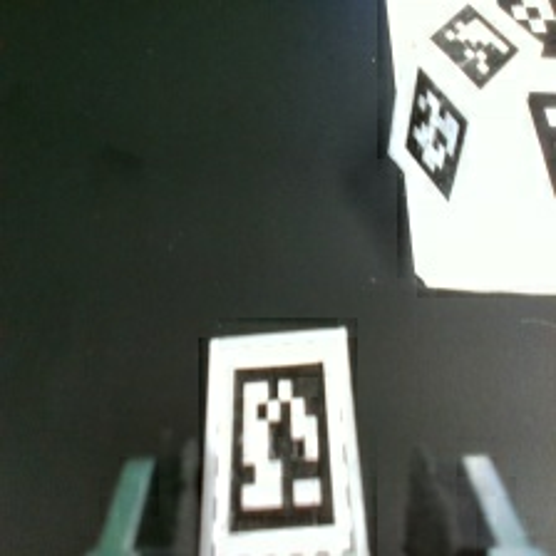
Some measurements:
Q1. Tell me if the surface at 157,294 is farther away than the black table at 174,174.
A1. no

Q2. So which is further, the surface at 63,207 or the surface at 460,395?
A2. surface at 63,207

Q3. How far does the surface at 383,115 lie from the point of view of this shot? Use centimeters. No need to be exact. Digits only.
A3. 16

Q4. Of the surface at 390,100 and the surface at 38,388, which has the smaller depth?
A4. surface at 38,388

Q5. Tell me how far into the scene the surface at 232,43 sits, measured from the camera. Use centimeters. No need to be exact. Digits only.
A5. 19

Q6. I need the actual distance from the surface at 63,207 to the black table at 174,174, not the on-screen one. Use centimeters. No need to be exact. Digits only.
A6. 4

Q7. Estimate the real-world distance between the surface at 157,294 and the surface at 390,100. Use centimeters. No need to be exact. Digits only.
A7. 10

